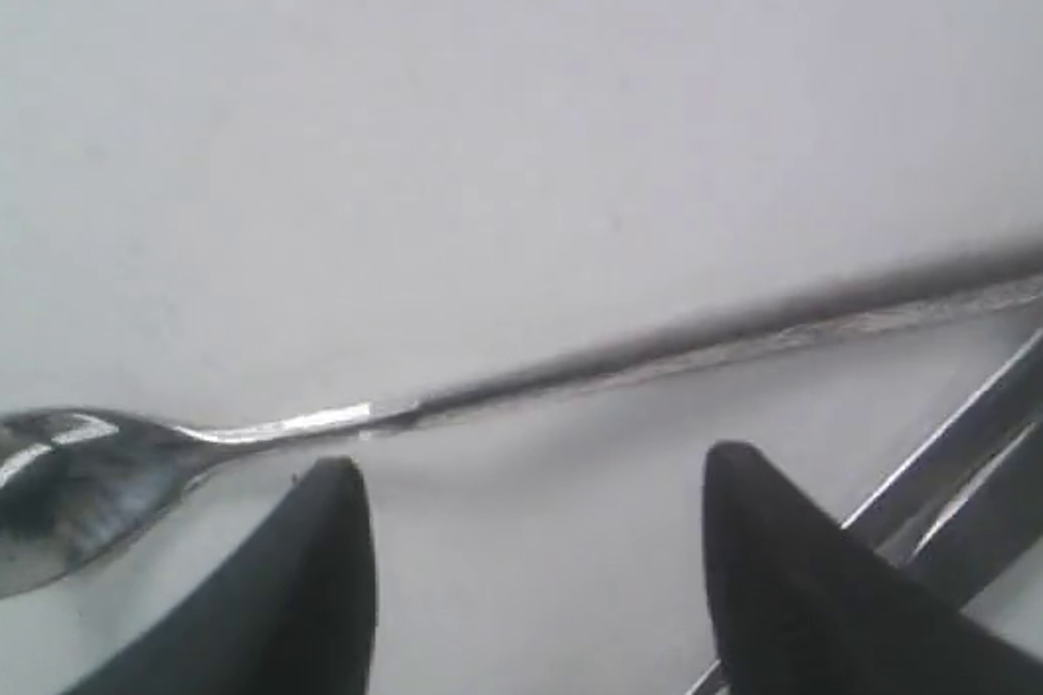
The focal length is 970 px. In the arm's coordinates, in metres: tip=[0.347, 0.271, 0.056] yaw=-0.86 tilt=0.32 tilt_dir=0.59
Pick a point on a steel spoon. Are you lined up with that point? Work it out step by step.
Steel spoon: at (484, 387)
Spot straight below the gripper: (502, 490)
Offset right in the picture ≈ -0.004 m
Offset up in the picture ≈ 0.018 m
Picture right, in the arm's axes = (cos(yaw), sin(yaw)) = (cos(-0.86), sin(-0.86)) = (0.652, -0.758)
Picture up, in the arm's axes = (-sin(yaw), cos(yaw)) = (0.758, 0.652)
Move = offset right × picture right + offset up × picture up = -0.004 × (0.652, -0.758) + 0.018 × (0.758, 0.652) = (0.011, 0.015) m
New position = tip + move = (0.347, 0.271) + (0.011, 0.015) = (0.358, 0.286) m
Length of the move = √(0.011² + 0.015²) = 0.019 m
Lined up (within 0.02 m)? 0.019 < 0.02, so yes
